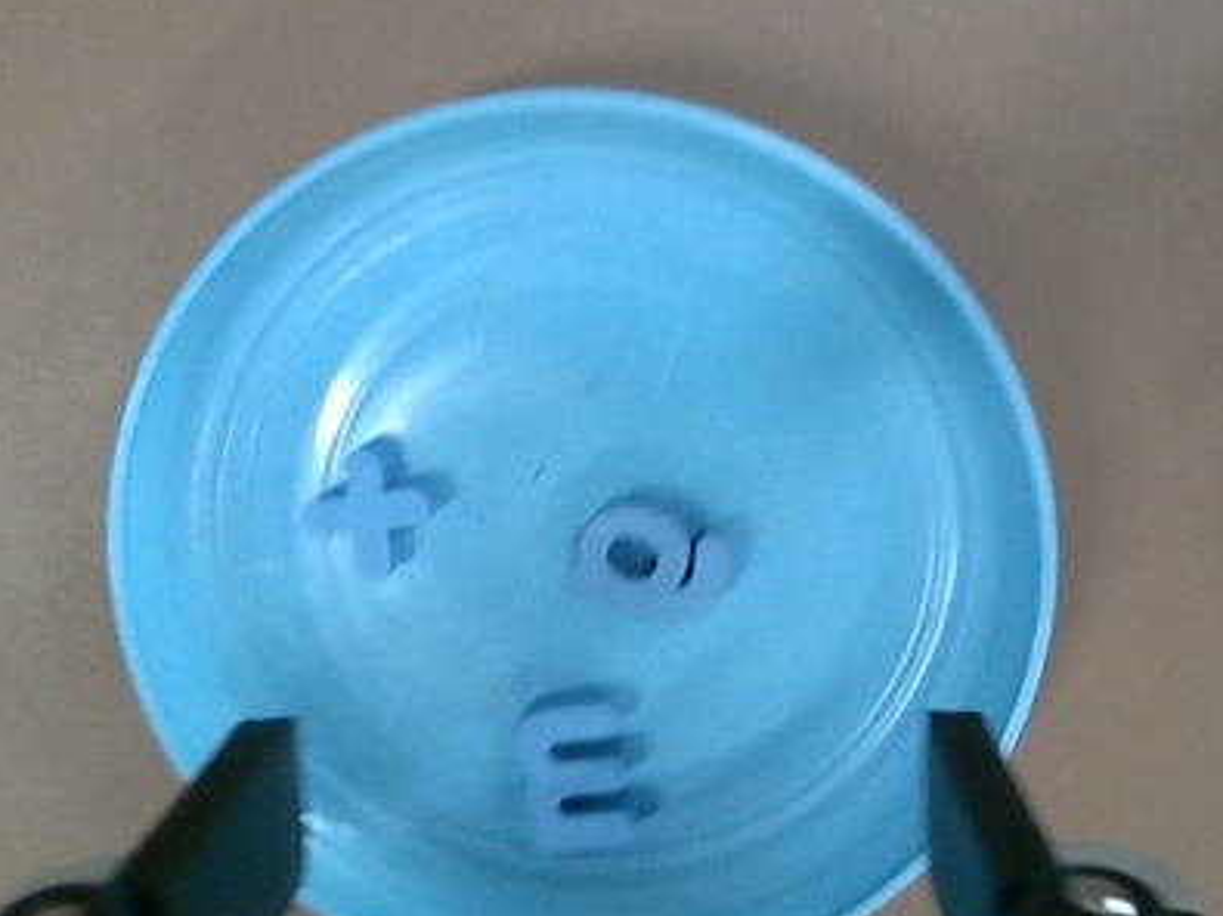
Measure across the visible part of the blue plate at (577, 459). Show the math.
Actual size ≈ 19.8 cm
Edges: (264, 202), (909, 879)
Apparent size = √((909 - 264)² + (879 - 202)²) = 935 px
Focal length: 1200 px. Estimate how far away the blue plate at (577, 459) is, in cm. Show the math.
Depth = focal length × actual size / apparent size = 1200 × 19.8 / 935 = 25.4 cm
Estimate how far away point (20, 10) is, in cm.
26.0
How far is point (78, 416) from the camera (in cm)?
27.5
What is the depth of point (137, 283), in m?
0.269
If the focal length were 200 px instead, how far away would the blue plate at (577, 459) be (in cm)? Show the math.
Depth = focal length × actual size / apparent size = 200 × 19.8 / 935 = 4.2 cm
